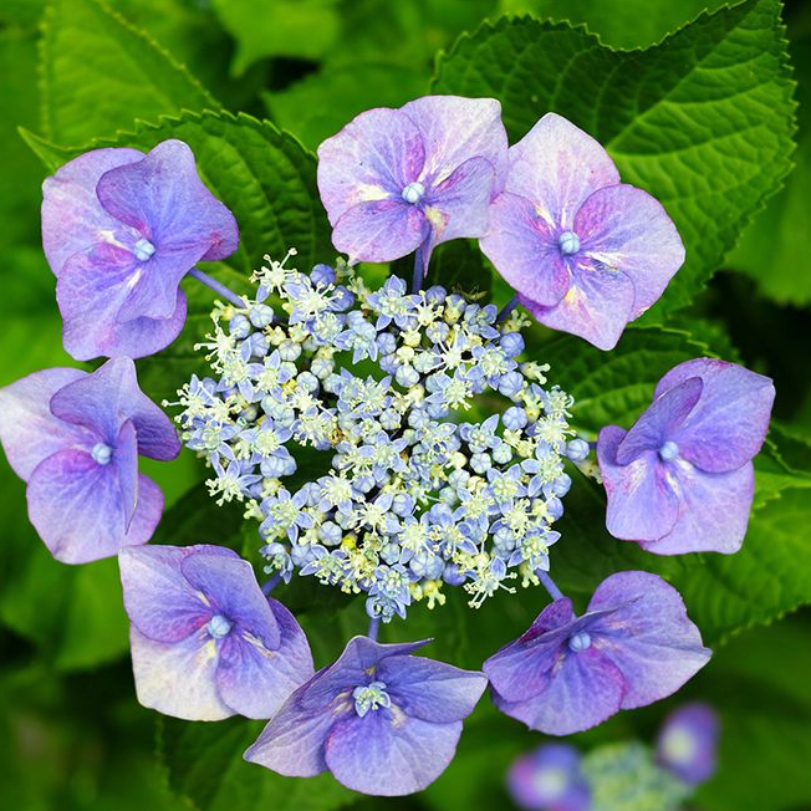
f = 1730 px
Tell me how far into the scene the purple sterile floret at 371,720 sits, measured from the camera. Reply in plain English. Answer: Approximately 24.4 centimetres.
Along the viewing direction, how far away is the green leaf at 776,552? Reply in plain English. Answer: The camera is 29.1 centimetres from the green leaf at 776,552.
The small blue flower bud cluster at 384,437 — depth? Reply in plain English. Answer: Roughly 24.4 centimetres.
Not the pixel distance, the real one: how far is the purple sterile floret at 371,720 from the green leaf at 776,552? Reply in plain English. Answer: The distance is about 8.5 centimetres.
How far off is the spot at 187,648 from whoever took this picture? Reply in plain English. Answer: Close to 24.8 centimetres.
